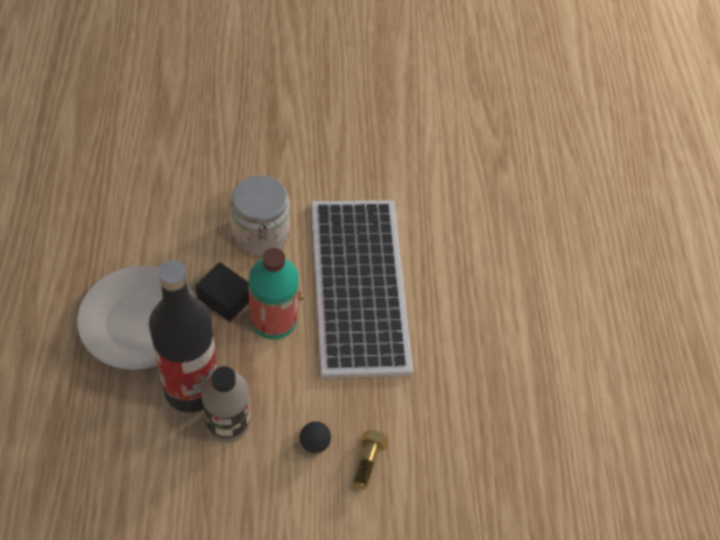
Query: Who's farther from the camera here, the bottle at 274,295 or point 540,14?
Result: Point 540,14.
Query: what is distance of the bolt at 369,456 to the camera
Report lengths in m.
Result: Around 1.26 meters.
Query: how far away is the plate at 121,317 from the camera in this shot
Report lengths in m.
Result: Around 1.37 meters.
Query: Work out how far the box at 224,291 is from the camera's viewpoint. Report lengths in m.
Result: Around 1.36 meters.
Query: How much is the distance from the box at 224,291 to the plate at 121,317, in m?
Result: Around 0.15 meters.
